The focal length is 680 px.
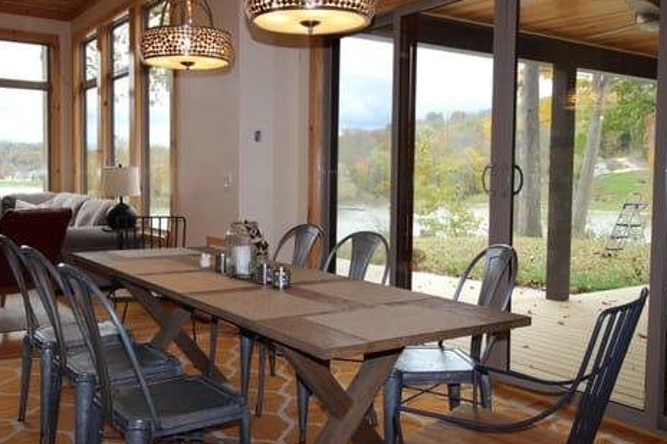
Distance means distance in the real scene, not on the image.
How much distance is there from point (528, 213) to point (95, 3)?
22.1ft

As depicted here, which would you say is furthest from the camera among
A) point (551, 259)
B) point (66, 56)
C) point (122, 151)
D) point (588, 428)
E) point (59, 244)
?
point (66, 56)

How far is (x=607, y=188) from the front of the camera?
11.2 feet

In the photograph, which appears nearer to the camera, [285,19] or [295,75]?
[285,19]

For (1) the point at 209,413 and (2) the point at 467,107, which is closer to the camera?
(1) the point at 209,413

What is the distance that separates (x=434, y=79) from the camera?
14.2 ft

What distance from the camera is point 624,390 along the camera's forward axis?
3370mm

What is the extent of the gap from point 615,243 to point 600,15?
3.68ft

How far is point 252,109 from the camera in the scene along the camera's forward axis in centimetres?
549

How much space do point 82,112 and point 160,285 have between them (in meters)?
7.46

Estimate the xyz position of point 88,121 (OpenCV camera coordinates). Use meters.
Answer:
(-3.39, -1.39, 9.24)

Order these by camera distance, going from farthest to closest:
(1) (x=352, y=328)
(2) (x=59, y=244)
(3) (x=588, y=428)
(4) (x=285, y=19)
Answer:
1. (2) (x=59, y=244)
2. (4) (x=285, y=19)
3. (1) (x=352, y=328)
4. (3) (x=588, y=428)

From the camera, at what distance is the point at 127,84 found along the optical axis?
310 inches

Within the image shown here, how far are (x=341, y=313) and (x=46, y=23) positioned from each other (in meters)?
8.74

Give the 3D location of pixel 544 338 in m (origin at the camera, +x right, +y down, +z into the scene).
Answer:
(1.15, 0.63, 3.77)

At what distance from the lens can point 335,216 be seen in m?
5.27

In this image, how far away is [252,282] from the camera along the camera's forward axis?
2791 mm

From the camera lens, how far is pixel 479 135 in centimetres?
403

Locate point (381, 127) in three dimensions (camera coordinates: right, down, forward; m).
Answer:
(0.33, -0.66, 4.78)

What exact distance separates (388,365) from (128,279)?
128cm

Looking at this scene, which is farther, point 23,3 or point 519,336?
point 23,3

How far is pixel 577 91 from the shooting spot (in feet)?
11.6

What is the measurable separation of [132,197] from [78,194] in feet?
4.65
